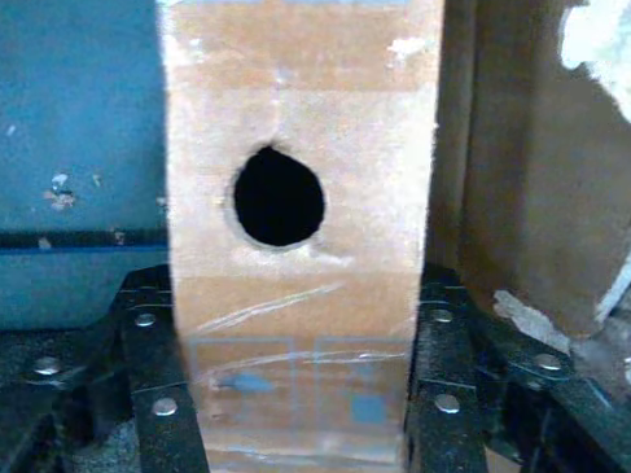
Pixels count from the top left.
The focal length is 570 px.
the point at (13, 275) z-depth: 24.0 centimeters
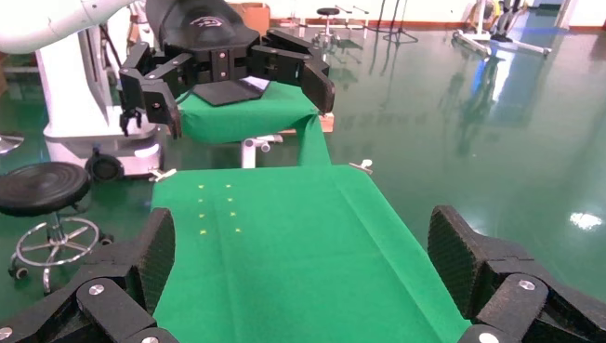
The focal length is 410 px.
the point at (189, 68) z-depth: 29.8 centimeters
